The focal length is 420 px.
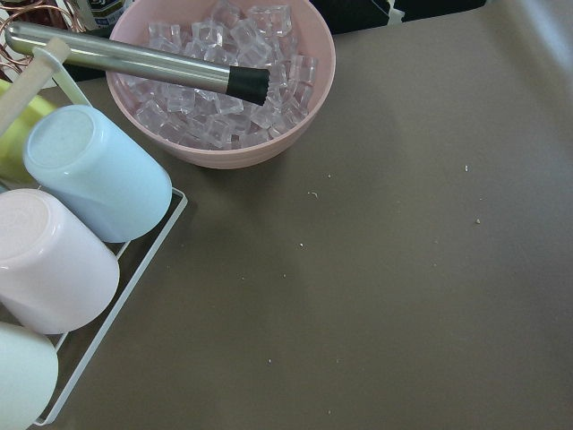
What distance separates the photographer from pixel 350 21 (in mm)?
496

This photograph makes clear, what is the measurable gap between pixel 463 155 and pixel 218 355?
0.326m

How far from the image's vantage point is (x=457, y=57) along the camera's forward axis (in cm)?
49.8

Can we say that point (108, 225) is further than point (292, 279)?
No

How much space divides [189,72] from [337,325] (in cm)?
26.0

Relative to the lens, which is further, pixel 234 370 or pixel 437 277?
pixel 437 277

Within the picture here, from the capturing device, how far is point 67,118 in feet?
0.879

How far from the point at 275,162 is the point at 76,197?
0.714 feet

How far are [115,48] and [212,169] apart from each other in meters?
0.146

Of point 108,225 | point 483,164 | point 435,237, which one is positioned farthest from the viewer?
point 483,164

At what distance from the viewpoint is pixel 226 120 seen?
39.4cm

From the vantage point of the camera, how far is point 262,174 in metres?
0.437

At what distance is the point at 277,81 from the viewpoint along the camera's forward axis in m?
0.417

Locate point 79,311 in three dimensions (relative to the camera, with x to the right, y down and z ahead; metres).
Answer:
(-0.140, 0.063, 0.280)

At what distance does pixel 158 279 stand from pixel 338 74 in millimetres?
302

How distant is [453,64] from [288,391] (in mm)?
409

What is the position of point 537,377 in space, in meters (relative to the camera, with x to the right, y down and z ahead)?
(0.227, 0.145, 0.375)

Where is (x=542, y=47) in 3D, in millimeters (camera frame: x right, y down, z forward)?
(313, -209, 508)

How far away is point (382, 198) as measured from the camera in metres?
0.432

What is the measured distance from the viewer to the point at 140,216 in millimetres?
303

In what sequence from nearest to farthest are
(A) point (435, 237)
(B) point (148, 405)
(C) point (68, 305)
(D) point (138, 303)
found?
(C) point (68, 305) → (B) point (148, 405) → (D) point (138, 303) → (A) point (435, 237)

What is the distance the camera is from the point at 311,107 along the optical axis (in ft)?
1.288

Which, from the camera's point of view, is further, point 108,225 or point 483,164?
point 483,164
